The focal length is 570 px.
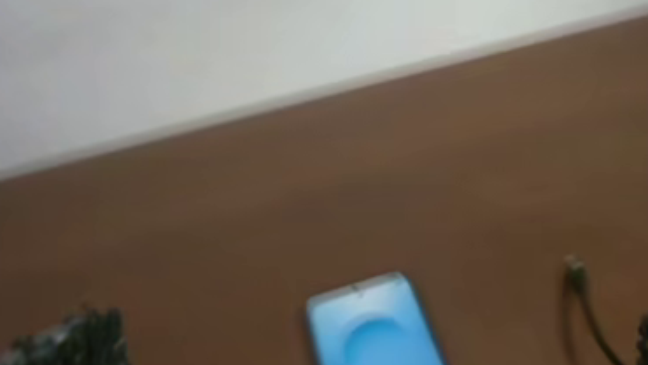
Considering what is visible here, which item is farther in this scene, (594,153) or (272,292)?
(594,153)

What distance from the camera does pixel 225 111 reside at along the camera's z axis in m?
0.61

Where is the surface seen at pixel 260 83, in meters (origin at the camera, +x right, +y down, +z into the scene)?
(-0.065, -0.104, 0.602)

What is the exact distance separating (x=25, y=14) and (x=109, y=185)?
6.43 inches

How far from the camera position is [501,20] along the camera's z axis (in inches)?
24.47

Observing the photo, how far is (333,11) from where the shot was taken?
1.872 feet

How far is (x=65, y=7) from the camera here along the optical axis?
515mm

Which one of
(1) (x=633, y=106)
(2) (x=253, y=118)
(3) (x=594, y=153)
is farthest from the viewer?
(2) (x=253, y=118)

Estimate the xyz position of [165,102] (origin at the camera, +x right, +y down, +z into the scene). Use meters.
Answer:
(-0.157, -0.081, 0.592)

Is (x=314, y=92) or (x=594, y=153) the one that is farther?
(x=314, y=92)

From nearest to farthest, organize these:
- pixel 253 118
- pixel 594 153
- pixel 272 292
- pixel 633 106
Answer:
1. pixel 272 292
2. pixel 594 153
3. pixel 633 106
4. pixel 253 118

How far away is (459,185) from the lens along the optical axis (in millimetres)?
480

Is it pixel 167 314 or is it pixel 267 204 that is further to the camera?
pixel 267 204

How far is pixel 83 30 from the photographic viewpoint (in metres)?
0.53

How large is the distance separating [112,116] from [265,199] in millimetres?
194

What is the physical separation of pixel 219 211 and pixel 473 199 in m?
0.22

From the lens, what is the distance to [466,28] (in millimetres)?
620

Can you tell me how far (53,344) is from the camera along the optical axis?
0.09m

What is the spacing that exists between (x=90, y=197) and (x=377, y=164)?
0.26 m

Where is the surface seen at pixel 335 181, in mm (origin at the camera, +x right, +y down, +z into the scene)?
(11, -1, 511)

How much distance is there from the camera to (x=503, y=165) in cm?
48.8

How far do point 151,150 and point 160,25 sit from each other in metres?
0.12

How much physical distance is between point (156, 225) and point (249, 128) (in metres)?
0.14
